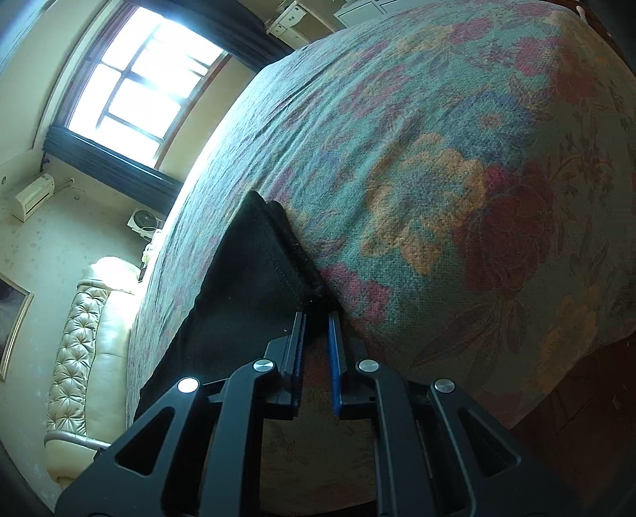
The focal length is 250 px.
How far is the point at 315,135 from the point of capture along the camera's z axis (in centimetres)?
23.2

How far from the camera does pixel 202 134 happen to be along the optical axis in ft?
8.38

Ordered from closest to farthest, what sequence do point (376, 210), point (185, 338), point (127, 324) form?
point (376, 210) → point (185, 338) → point (127, 324)

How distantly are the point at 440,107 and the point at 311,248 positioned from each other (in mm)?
131

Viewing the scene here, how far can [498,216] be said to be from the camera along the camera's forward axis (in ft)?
0.27

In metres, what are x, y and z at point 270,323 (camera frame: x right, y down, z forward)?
(-0.035, 0.046, 0.162)

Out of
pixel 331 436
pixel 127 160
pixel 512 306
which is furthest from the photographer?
pixel 127 160

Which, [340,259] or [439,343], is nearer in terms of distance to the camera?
[439,343]

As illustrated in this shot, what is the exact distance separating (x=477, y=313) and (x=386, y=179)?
0.303ft

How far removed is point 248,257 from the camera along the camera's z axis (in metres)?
0.20

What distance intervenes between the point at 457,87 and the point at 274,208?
176 mm

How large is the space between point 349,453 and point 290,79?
605 millimetres

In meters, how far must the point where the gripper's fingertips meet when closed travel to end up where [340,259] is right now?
0.04

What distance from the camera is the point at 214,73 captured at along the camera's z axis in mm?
2169

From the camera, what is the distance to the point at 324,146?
8.15 inches

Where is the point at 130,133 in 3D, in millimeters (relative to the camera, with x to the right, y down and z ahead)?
(-2458, -1587, 2143)

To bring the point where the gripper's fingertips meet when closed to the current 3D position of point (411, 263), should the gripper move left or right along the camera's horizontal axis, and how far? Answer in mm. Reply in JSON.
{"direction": "right", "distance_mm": 40}

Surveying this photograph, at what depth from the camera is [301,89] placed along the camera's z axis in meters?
0.34

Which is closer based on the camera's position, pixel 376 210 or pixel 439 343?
pixel 439 343

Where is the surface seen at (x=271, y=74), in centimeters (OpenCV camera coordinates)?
(-18.8, -69.0, 72.5)

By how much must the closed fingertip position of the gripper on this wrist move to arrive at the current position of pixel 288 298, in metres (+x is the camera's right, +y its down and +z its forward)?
(-0.022, -0.010, 0.025)

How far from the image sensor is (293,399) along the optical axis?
0.219 ft

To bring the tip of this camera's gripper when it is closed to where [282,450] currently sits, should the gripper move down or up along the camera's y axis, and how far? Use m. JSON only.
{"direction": "down", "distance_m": 0.082}

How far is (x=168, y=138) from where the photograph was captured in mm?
2387

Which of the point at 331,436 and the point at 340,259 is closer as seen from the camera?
the point at 331,436

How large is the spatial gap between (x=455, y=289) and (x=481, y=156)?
0.07m

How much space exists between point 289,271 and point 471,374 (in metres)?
0.11
